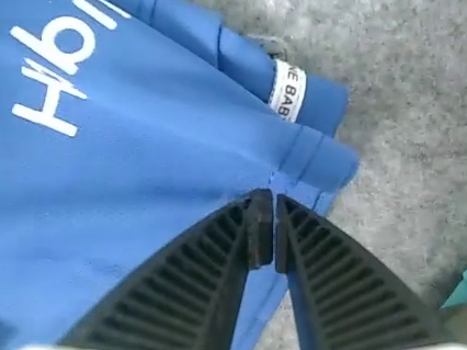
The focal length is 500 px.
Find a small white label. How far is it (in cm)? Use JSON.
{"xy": [288, 90], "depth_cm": 15.8}
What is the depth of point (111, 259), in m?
0.15
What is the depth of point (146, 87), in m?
0.14
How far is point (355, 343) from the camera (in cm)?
8.3
